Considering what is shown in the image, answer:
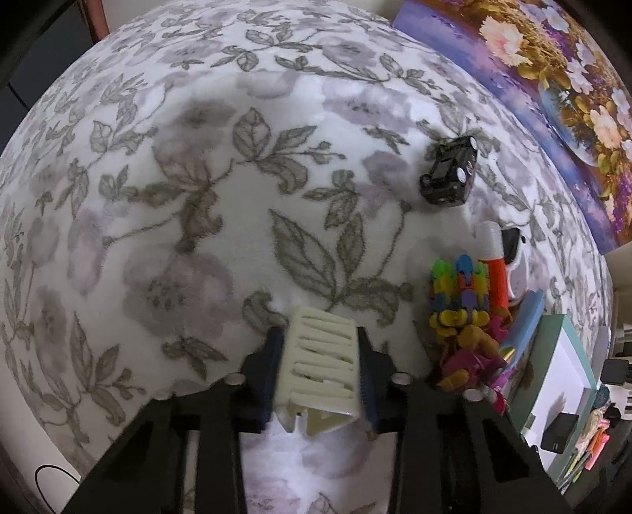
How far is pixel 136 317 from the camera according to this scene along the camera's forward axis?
11.3 centimetres

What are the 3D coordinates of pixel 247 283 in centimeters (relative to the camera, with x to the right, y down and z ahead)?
(-3.6, 0.6, 12.7)

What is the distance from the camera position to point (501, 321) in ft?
0.333

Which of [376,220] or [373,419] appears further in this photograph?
[376,220]

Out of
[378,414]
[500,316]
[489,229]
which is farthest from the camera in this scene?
[489,229]

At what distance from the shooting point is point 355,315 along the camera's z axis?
0.133m

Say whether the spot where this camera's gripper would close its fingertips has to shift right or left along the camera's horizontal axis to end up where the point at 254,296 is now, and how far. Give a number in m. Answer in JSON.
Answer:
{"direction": "left", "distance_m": 0.032}

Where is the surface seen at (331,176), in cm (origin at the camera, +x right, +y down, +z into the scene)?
(1.1, -6.0, 14.5)

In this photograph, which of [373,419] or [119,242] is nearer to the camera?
[373,419]

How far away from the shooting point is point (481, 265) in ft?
0.401

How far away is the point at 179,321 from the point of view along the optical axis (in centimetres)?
11.8

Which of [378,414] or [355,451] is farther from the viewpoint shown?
[355,451]

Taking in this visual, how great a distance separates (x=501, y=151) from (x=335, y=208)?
0.195m

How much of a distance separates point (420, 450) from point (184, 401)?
0.074 metres

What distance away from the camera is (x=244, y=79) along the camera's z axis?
0.142m

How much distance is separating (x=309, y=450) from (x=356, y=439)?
0.097ft

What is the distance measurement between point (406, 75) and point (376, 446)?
330 mm

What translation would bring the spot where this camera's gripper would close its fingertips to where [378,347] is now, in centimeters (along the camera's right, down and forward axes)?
(3.7, 0.9, 0.2)

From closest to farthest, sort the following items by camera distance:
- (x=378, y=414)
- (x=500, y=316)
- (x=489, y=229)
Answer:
(x=378, y=414) < (x=500, y=316) < (x=489, y=229)

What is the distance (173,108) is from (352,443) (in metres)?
0.271

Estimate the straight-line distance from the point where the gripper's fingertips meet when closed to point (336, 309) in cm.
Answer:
1.9

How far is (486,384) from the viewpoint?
0.097m

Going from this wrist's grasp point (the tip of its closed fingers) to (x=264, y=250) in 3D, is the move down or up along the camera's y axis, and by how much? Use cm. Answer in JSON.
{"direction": "up", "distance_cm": 4.6}

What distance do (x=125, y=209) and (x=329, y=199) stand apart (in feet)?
0.447

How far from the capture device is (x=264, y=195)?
0.136 meters

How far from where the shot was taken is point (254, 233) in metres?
0.132

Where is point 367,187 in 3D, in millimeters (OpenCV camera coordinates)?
(34, -54, 148)
